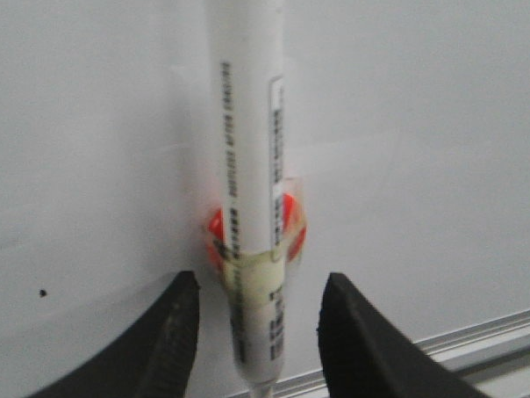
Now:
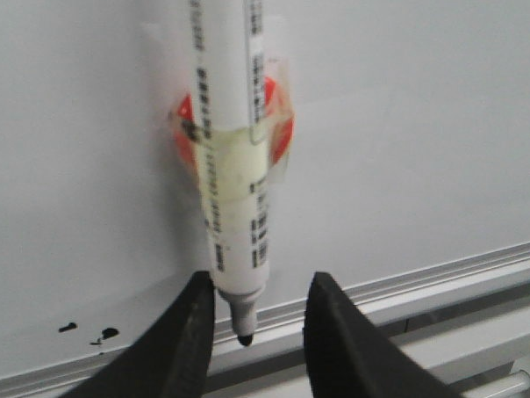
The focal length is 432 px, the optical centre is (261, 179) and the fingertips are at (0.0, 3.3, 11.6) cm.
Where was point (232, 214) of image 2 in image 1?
[254, 318]
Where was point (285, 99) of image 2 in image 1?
[300, 213]
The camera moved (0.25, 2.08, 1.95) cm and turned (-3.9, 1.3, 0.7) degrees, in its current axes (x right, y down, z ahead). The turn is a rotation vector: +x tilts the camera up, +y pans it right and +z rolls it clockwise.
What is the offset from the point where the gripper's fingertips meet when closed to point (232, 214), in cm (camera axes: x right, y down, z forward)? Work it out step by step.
Same point in image 1: (254, 318)
Lens distortion: small
Without the rotation = (254, 318) rotated by (3.9, -1.3, -0.7) degrees = (246, 286)
Disparity in y = 286 − 214 = 72 px
Pixels from centre = 286 − 179 = 107 px
Depth = (focal length × move down − pixels from centre × move ahead) ÷ disparity = (432 × 2.08 − 107 × 1.95) ÷ 72 = (898.56 − 208.65) ÷ 72 = 689.91 ÷ 72 = 9.6 cm
Right of the camera = (x − centre x) × depth ÷ focal length = (232 − 261) × 9.6 ÷ 432 = -0.6 cm
Down from the camera = (y − centre y) × depth ÷ focal length = (214 − 179) × 9.6 ÷ 432 = 0.8 cm
From the fingertips = (right, down, depth) − fingertips = (-0.6, 0.8, 9.6) − (0.0, 3.3, 11.6) = (-0.6, -2.5, -2.0) cm
Would the fingertips close on that exact spot? no
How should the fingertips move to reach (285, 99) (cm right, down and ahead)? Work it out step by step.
Same point in image 1: (300, 213)
Lens distortion: small
Without the rotation = (300, 213) rotated by (3.9, -1.3, -0.7) degrees = (290, 183)
Disparity in y = 183 − 99 = 84 px
Pixels from centre = 183 − 179 = 4 px
Depth = (focal length × move down − pixels from centre × move ahead) ÷ disparity = (432 × 2.08 − 4 × 1.95) ÷ 84 = (898.56 − 7.8) ÷ 84 = 890.76 ÷ 84 = 10.6 cm
Right of the camera = (x − centre x) × depth ÷ focal length = (285 − 261) × 10.6 ÷ 432 = 0.6 cm
Down from the camera = (y − centre y) × depth ÷ focal length = (99 − 179) × 10.6 ÷ 432 = -2.0 cm
From the fingertips = (right, down, depth) − fingertips = (0.6, -2.0, 10.6) − (0.0, 3.3, 11.6) = (0.6, -5.3, -1.0) cm
Would the fingertips close on that exact spot? no
